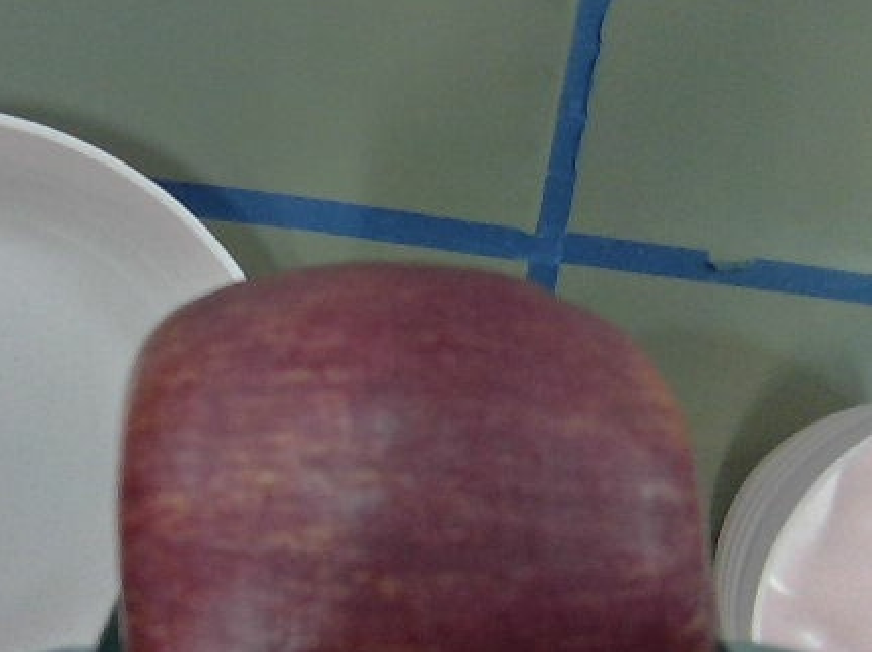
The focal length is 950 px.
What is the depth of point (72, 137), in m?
0.27
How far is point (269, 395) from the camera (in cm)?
10.2
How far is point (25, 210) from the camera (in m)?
0.26
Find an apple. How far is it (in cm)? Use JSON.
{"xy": [417, 606], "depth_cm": 9.4}
